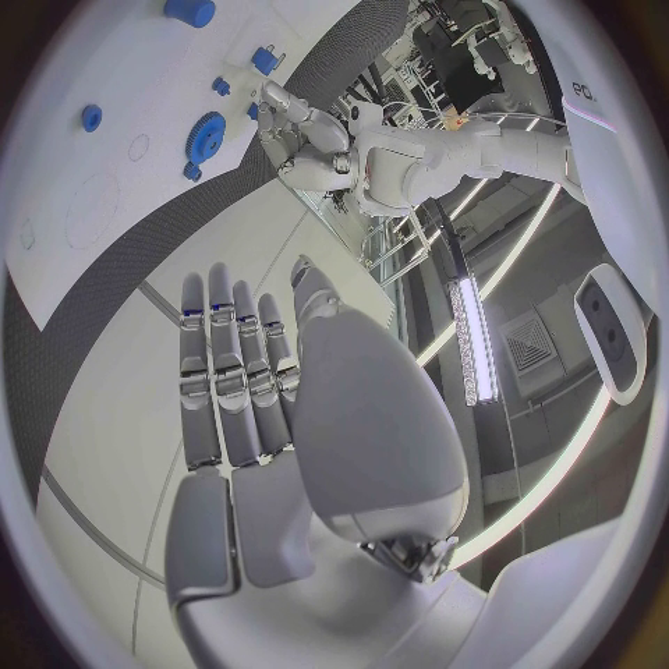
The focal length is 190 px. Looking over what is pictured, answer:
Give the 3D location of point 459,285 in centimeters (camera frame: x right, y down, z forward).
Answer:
(50.3, -15.5, 61.3)

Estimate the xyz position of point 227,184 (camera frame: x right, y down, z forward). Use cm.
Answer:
(-23.3, -28.2, 35.2)

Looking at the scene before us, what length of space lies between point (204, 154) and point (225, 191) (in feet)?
0.757

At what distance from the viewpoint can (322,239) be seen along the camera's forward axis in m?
1.360

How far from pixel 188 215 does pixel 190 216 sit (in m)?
0.010

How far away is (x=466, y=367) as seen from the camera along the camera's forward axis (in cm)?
55.2

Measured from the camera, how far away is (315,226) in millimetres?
1325

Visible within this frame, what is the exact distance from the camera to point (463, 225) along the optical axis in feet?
11.028

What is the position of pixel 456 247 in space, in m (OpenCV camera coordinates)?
(0.520, -0.286, 0.630)

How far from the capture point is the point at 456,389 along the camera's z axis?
98.76 inches

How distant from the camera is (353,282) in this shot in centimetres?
149.8

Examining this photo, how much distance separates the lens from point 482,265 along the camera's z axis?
249.9 centimetres

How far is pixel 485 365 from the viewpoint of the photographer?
1.660 ft

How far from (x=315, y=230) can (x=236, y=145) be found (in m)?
1.135

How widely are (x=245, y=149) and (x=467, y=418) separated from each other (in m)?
3.202

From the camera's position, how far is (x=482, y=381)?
1.638ft
